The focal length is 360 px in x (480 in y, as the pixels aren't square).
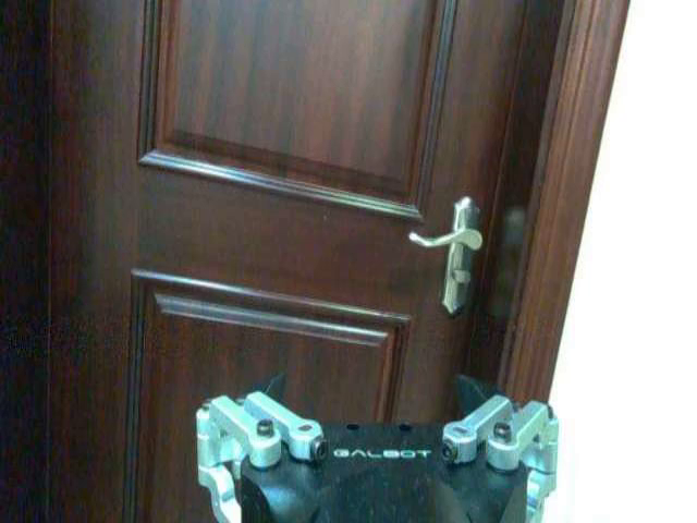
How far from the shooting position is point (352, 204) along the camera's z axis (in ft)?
1.994

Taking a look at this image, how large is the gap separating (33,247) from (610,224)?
87.6 centimetres

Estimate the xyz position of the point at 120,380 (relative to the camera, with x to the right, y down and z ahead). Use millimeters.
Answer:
(-400, 149, 606)

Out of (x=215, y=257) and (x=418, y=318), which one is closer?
(x=215, y=257)

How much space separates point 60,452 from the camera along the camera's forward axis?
61.2cm

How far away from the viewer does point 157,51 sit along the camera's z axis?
1.782ft

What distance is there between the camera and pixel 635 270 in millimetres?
575

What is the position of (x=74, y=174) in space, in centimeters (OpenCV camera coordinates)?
(-43.2, -10.3, 54.9)

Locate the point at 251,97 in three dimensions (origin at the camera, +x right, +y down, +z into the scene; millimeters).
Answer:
(-165, -199, 568)

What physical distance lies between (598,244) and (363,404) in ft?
1.439

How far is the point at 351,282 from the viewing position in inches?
24.69

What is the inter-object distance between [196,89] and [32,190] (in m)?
0.254

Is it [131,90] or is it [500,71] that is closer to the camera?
[131,90]

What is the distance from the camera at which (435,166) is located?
61.5 cm

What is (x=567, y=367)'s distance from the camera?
1.915 feet

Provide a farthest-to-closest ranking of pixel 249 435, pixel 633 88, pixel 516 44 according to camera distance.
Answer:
pixel 516 44, pixel 633 88, pixel 249 435

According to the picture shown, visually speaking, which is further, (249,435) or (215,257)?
(215,257)

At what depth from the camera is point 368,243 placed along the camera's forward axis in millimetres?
621

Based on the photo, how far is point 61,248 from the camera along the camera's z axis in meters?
0.561

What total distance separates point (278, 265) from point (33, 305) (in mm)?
367

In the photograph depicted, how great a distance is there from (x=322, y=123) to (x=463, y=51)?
0.821ft

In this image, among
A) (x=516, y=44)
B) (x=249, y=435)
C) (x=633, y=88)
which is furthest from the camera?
(x=516, y=44)

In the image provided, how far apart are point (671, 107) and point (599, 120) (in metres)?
0.142
